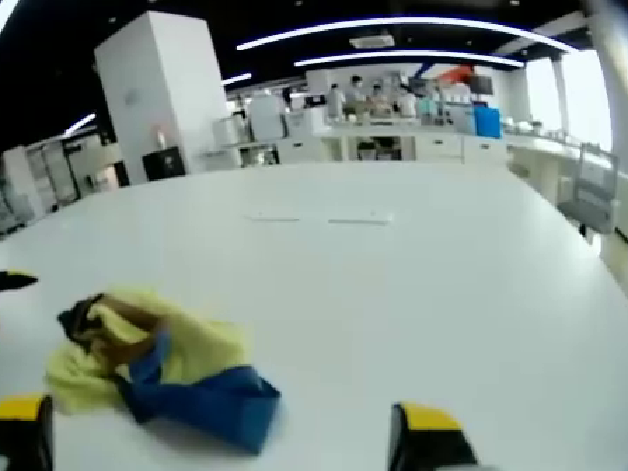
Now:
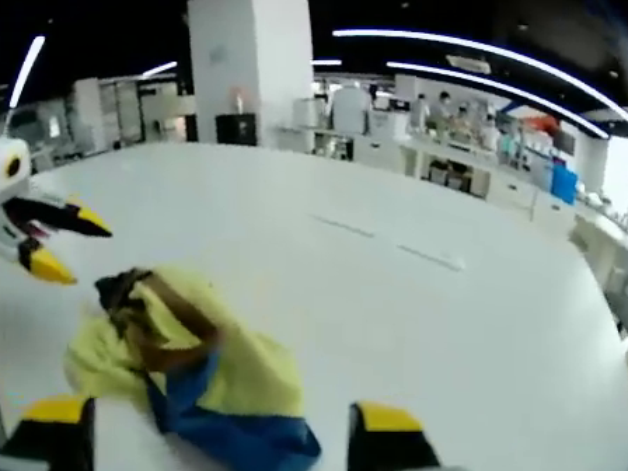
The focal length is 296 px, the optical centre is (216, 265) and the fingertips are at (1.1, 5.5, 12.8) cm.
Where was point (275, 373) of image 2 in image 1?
[216, 336]
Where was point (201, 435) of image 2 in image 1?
[168, 404]
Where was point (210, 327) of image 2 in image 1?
[157, 319]
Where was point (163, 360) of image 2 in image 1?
[123, 355]
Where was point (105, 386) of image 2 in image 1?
[83, 397]
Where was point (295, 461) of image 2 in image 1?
[256, 405]
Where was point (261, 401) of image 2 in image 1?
[210, 362]
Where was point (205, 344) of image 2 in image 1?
[153, 332]
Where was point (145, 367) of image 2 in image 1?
[111, 369]
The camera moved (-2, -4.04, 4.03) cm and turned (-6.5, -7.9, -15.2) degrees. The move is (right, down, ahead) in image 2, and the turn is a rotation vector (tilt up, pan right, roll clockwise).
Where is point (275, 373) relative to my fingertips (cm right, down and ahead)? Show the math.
Match in image 1: (216, 336)
Lens distortion: too large to triangulate
Estimated depth ≈ 18.5 cm
Right of the camera ≈ 3.9 cm
Down from the camera ≈ 7.2 cm
From the fingertips = (right, down, depth) − fingertips = (3.9, 7.2, 18.5) − (1.1, 5.5, 12.8) = (2.8, 1.7, 5.7) cm
Is that point where the fingertips would close? no
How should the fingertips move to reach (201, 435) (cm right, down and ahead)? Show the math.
Match in image 1: (168, 404)
Lens distortion: too large to triangulate
Estimated depth ≈ 15.8 cm
Right of the camera ≈ -1.0 cm
Down from the camera ≈ 10.3 cm
From the fingertips = (right, down, depth) − fingertips = (-1.0, 10.3, 15.8) − (1.1, 5.5, 12.8) = (-2.1, 4.8, 3.0) cm
Is that point where the fingertips would close? no
